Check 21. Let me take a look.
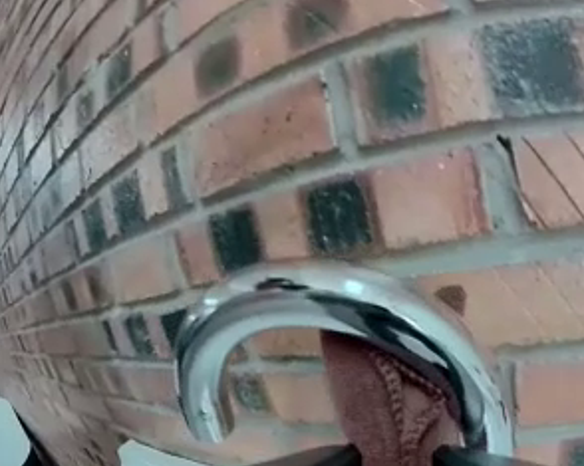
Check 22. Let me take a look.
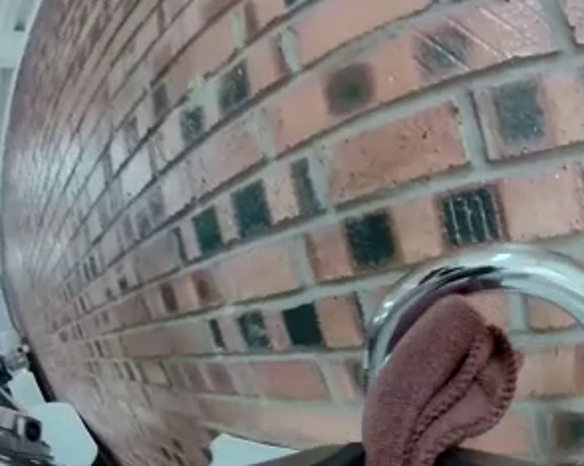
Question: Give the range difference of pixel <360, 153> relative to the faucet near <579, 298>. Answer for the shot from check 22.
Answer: Close to 5.9 inches.

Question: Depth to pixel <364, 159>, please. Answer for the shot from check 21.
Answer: Roughly 6.5 inches.

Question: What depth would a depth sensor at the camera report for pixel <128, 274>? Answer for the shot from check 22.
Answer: 21.4 inches.

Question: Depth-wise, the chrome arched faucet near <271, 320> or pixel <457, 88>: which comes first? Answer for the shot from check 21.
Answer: It's the chrome arched faucet near <271, 320>.

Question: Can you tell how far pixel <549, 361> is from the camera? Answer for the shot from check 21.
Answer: It's roughly 4.5 inches from the lens.

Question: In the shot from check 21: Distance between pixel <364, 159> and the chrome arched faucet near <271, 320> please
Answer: Around 4.2 inches.

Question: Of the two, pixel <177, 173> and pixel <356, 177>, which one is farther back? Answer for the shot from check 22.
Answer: Pixel <177, 173> is the more distant one.

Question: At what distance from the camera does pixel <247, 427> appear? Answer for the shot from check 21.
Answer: That's 10.0 inches.

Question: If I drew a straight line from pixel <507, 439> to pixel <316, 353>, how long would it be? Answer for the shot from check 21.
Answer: 5.4 inches or so.

